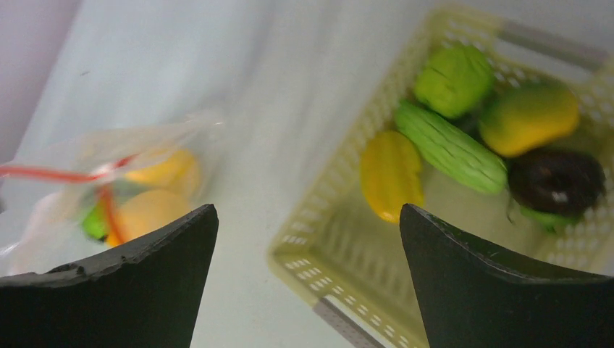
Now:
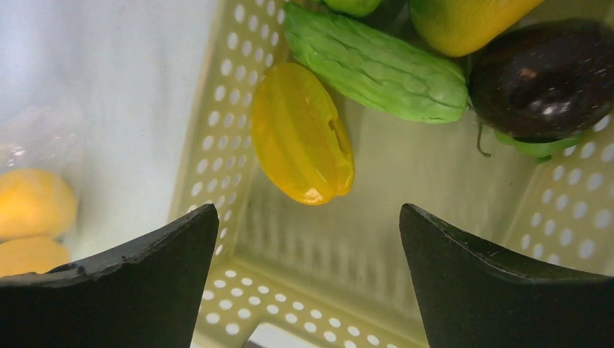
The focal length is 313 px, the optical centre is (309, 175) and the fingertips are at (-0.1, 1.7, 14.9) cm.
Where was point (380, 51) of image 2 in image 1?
[457, 138]
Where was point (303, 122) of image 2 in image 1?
[398, 167]
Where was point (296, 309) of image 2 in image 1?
[351, 299]
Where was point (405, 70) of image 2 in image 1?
[470, 152]
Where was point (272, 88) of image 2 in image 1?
[380, 144]
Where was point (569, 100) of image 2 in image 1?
[568, 190]
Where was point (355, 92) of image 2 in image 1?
[435, 159]
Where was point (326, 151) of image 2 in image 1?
[408, 188]
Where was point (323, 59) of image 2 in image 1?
[420, 134]
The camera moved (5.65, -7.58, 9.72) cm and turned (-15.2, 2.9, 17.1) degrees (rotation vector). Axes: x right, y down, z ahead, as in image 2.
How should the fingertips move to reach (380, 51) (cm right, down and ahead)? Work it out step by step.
Match in image 1: (457, 138)
Lens distortion: small
Without the rotation = (457, 138) rotated by (15.2, -2.9, -17.1) degrees = (419, 8)
Parallax in y = 8 - 51 = -43 px
Pixels from centre = 8 - 175 = -167 px
Depth = (focal length · move down - pixels from centre · move ahead) / parallax = (313 · (-7.58) - (-167) · 9.72) / (-43) = (-2372.54 - (-1623.24)) / (-43) = -749.3 / (-43) = 17.4 cm
Right of the camera = (x - centre x) · depth / focal length = (380 - 309) · 17.4 / 313 = 3.9 cm
Down from the camera = (y - centre y) · depth / focal length = (51 - 175) · 17.4 / 313 = -6.9 cm
Offset = (right, down, depth) - fingertips = (3.9, -6.9, 17.4) - (-0.1, 1.7, 14.9) = (4.0, -8.6, 2.5) cm
Between the fingers? no
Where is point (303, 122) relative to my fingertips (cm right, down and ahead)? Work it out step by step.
Match in image 1: (398, 167)
Lens distortion: small
Without the rotation = (398, 167) rotated by (15.2, -2.9, -17.1) degrees = (366, 58)
Parallax in y = 58 - 122 = -64 px
Pixels from centre = 58 - 175 = -117 px
Depth = (focal length · move down - pixels from centre · move ahead) / parallax = (313 · (-7.58) - (-117) · 9.72) / (-64) = (-2372.54 - (-1137.24)) / (-64) = -1235.3 / (-64) = 19.3 cm
Right of the camera = (x - centre x) · depth / focal length = (303 - 309) · 19.3 / 313 = -0.4 cm
Down from the camera = (y - centre y) · depth / focal length = (122 - 175) · 19.3 / 313 = -3.3 cm
Offset = (right, down, depth) - fingertips = (-0.4, -3.3, 19.3) - (-0.1, 1.7, 14.9) = (-0.3, -5.0, 4.4) cm
Between the fingers? no
